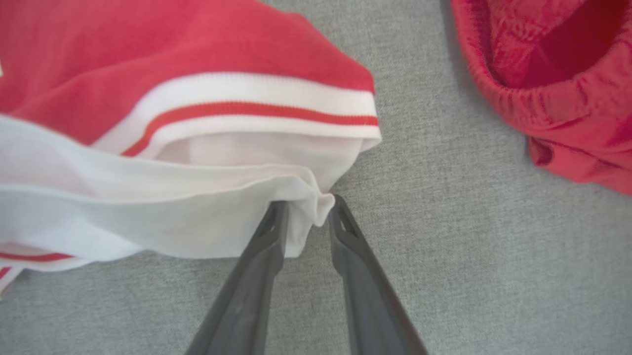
is the spot at (460, 318) more distant from the lens than the spot at (568, 136)
Reply YES or NO. Answer: YES
how far away is the spot at (351, 197) from the spot at (460, 318)
Answer in cm. Round it. Answer: about 8 cm
At what distance from the camera does the spot at (217, 268) appear in cm? Round it. Answer: about 11 cm
Say whether the spot at (351, 197) is located less than 30 cm from the camera that shot this. Reply YES or NO. Answer: YES
distance from camera to the spot at (390, 76) in cm? Round it. Answer: about 11 cm
Using depth, how far is the spot at (217, 268) from the spot at (438, 190) in cm? Round it. Answer: about 11 cm
Estimate depth: the spot at (438, 190). Answer in cm. Round it. Answer: about 11 cm
How far into the scene is the spot at (469, 185), counting from the camera in cm? Round it. Answer: about 11 cm
